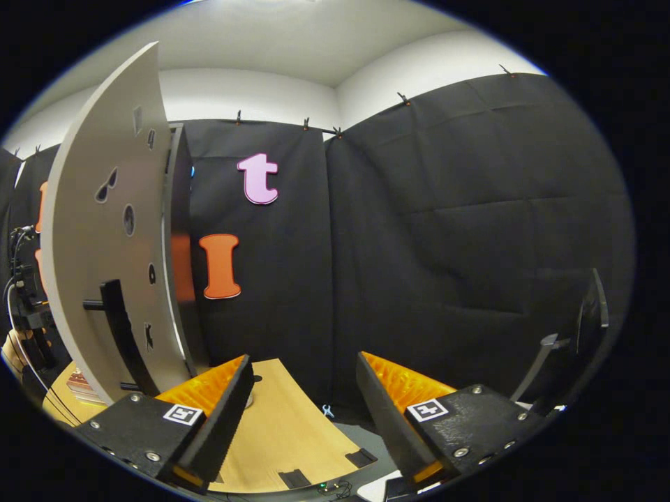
Of pixel (343,261) and pixel (477,251), the one in front from the camera's view is pixel (477,251).
Pixel (297,224) sits deeper in the scene than pixel (425,195), by 11.2 centimetres.
From the lens, pixel (296,282) is about 41.6 centimetres away.
